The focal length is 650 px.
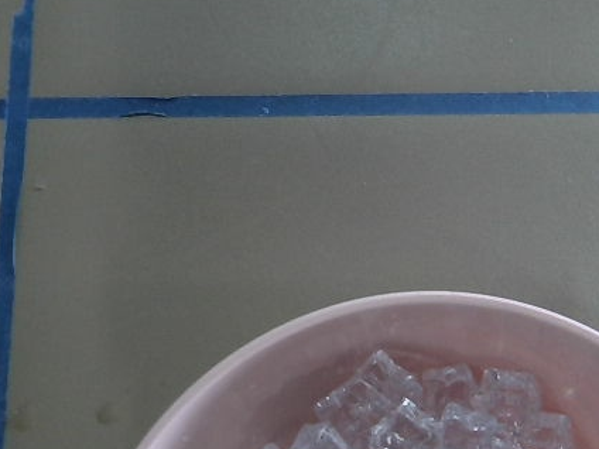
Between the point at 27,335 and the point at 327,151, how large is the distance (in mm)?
156

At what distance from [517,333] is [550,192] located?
4.47 inches

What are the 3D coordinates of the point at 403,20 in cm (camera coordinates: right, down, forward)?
(4.9, -9.5, 30.9)

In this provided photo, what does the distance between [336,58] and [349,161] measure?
50mm

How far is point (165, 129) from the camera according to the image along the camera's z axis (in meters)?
0.306

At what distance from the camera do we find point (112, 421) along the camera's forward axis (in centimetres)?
28.4

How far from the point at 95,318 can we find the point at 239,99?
0.388 feet

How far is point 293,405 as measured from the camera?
238 mm

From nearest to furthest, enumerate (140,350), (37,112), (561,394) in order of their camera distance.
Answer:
(561,394)
(140,350)
(37,112)

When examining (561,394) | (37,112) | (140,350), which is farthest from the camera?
(37,112)

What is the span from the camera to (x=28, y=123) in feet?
1.017

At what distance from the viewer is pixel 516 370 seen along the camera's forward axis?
22.7 cm

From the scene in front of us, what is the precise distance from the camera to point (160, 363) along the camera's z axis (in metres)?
0.287

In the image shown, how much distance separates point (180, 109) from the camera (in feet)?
1.009

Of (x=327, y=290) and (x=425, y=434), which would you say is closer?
(x=425, y=434)

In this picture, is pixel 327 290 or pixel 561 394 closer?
pixel 561 394

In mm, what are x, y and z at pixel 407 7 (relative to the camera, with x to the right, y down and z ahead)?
(51, -102, 310)

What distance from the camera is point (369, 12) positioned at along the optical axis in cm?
31.1

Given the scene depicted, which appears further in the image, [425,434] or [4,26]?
[4,26]

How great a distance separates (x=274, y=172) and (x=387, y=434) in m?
0.127

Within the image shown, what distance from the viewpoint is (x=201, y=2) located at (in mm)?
316

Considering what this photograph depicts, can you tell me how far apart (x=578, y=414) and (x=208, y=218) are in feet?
0.568

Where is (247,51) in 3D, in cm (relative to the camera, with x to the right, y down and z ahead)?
(-2.4, -8.0, 31.1)
